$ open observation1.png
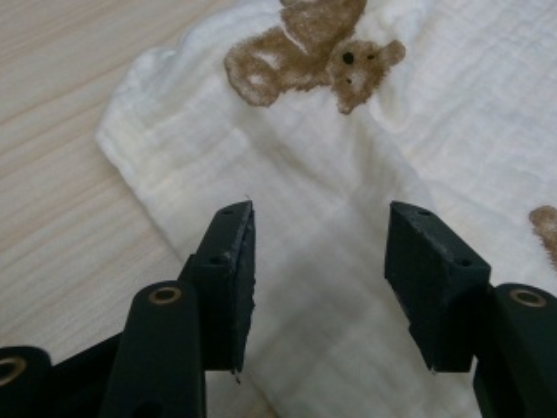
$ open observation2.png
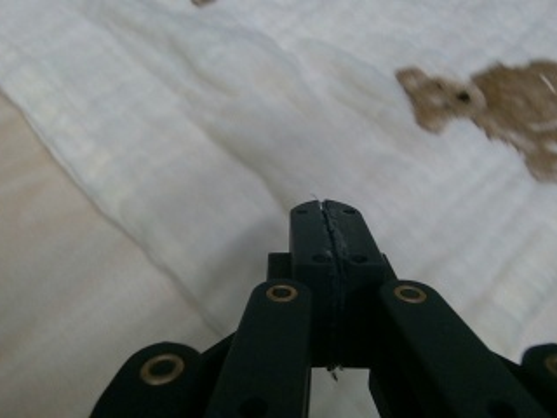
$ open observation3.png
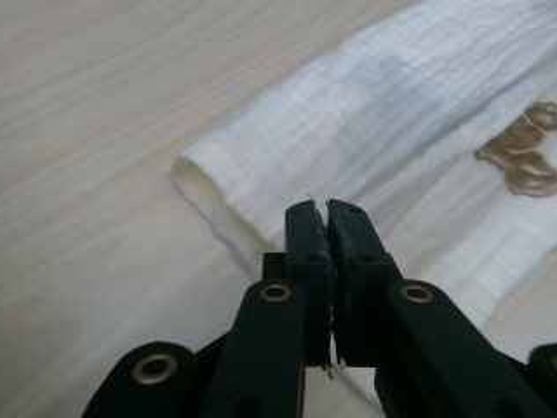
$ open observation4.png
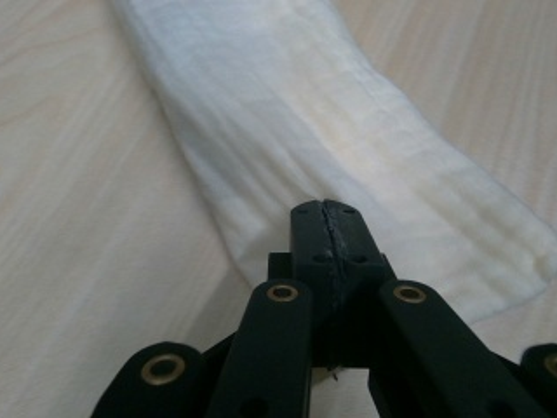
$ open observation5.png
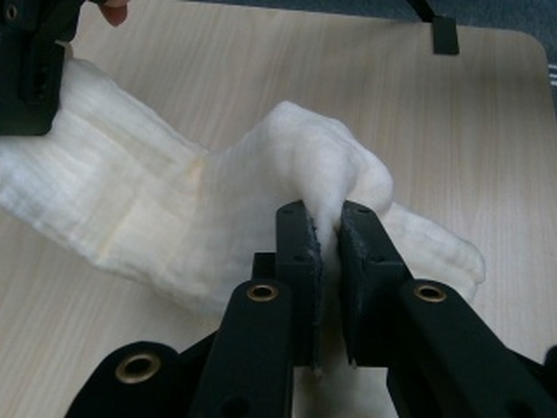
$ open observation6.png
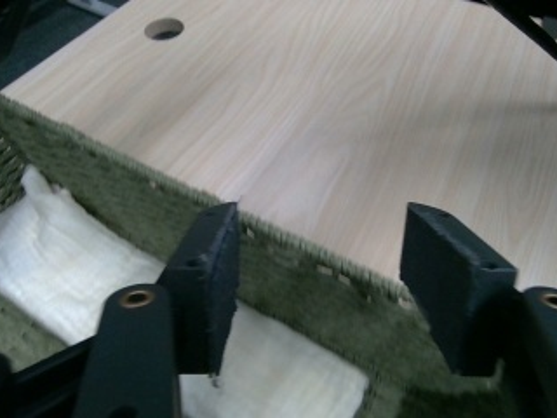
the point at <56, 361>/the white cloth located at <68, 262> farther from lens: the white cloth located at <68, 262>
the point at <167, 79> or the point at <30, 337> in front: the point at <30, 337>
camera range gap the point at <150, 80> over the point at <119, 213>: 154 millimeters
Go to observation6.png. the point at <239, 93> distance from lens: 410 millimeters
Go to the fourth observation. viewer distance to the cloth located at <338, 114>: 120 millimeters
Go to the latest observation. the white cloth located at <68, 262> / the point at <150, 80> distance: 235 millimeters
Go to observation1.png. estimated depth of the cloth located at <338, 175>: 143 millimeters
